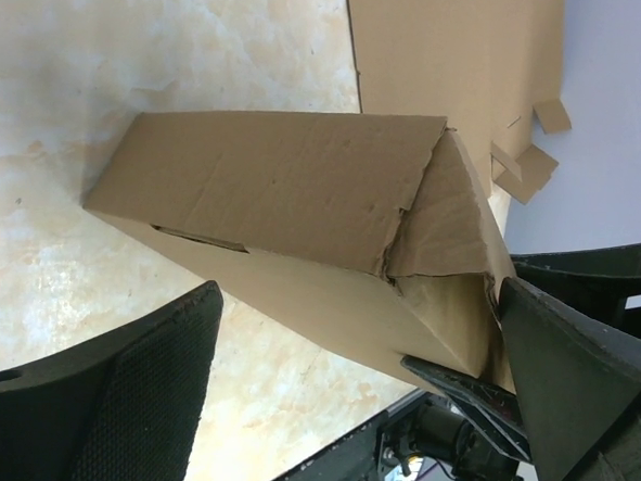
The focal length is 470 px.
- TCP lateral offset to the box located at column 315, row 207 (m): 0.017 left
- approach-axis distance from the jaw tips to the box located at column 315, row 207 (m): 0.029
